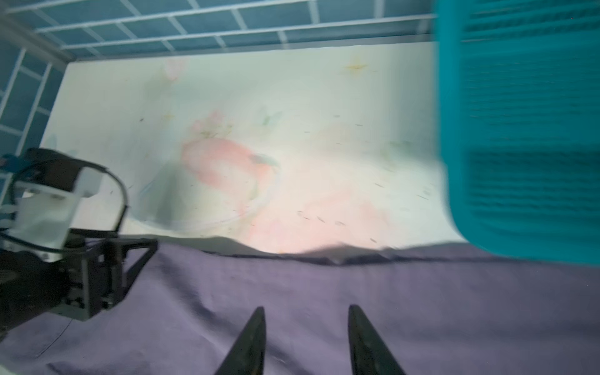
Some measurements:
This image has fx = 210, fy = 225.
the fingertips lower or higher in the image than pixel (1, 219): lower
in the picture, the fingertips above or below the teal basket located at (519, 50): below
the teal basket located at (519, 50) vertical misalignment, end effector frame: up: 12 cm
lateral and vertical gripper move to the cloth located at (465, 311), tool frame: right: 18 cm, down: 12 cm
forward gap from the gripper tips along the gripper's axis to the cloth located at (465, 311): 9 cm
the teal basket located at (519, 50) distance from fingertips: 38 cm
